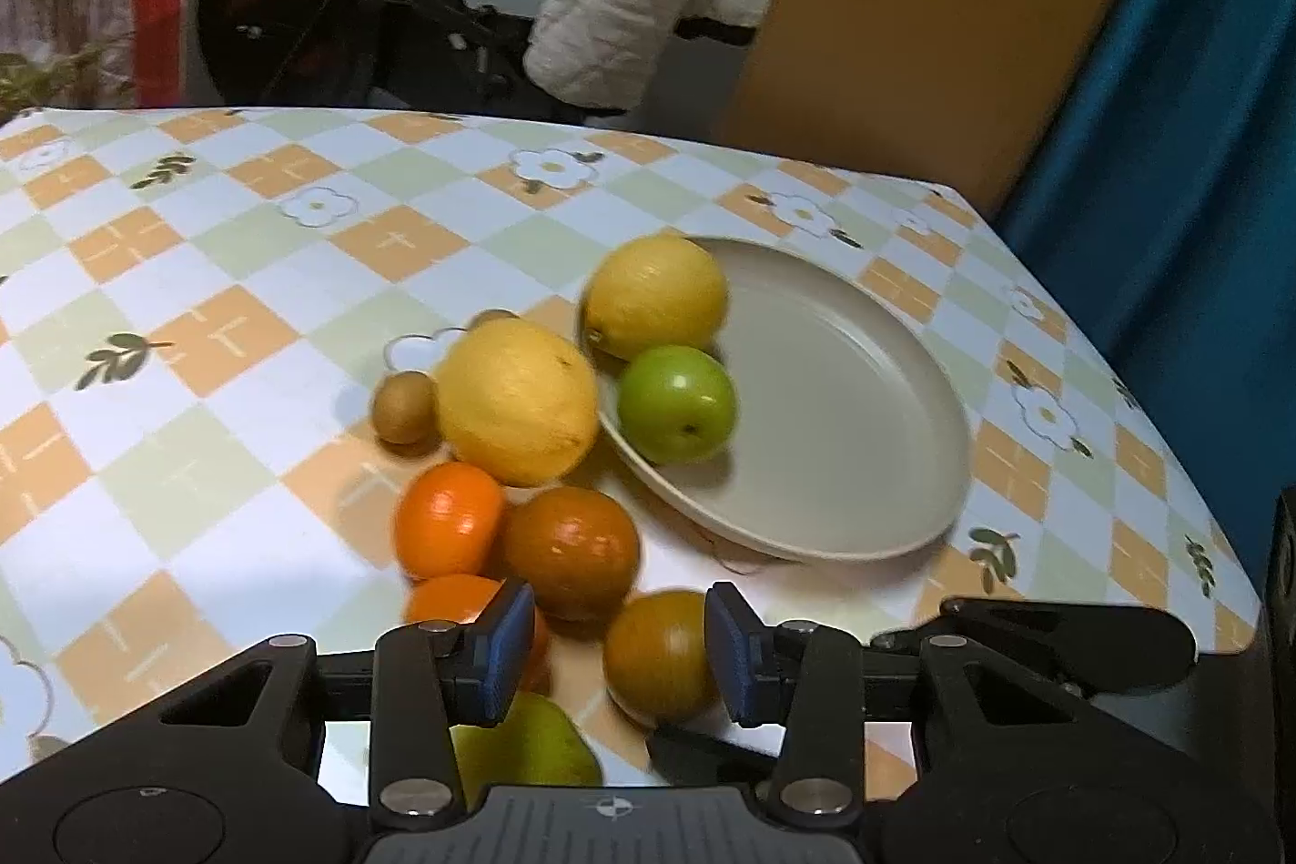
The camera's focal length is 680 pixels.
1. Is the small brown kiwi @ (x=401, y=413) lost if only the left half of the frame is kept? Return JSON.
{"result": "no"}
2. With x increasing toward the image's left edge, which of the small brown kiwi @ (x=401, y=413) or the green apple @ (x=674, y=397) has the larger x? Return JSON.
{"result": "the small brown kiwi"}
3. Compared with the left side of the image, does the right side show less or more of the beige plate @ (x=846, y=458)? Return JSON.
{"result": "more"}
